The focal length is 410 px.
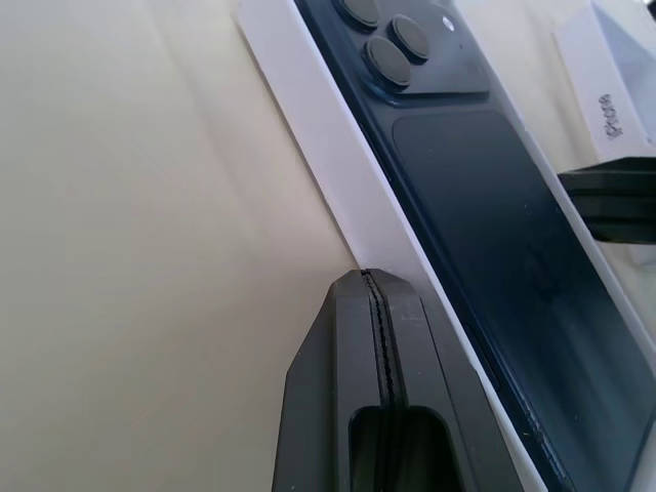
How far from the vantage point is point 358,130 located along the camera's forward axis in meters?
0.095

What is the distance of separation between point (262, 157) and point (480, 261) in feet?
0.197

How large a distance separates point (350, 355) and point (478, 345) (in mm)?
39

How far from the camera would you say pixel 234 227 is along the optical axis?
9.7 centimetres

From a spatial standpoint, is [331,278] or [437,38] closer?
[331,278]

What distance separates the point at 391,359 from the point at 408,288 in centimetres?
2.3

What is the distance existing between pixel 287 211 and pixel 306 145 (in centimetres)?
1.8

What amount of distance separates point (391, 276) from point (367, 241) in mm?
12

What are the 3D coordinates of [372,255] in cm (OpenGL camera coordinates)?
(1.1, -0.2, -9.9)

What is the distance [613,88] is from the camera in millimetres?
253

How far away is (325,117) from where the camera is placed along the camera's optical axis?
3.92 inches

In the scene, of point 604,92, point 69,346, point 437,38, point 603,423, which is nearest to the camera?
point 69,346

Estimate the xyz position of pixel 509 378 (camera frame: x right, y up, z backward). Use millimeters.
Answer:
(39, -28, -87)

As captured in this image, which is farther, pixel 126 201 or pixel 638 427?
pixel 638 427

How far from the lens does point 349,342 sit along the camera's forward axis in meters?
0.065

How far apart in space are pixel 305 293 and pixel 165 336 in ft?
0.117

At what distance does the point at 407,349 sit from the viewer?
0.212 ft

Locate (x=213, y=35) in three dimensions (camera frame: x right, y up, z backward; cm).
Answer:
(-3.3, 6.2, -11.7)

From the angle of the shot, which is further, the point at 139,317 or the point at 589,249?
the point at 589,249

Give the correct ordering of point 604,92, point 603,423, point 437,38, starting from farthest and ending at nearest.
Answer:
point 604,92, point 437,38, point 603,423

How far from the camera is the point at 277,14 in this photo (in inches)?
4.11

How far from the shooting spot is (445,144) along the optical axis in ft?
0.360

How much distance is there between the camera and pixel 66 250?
77 mm
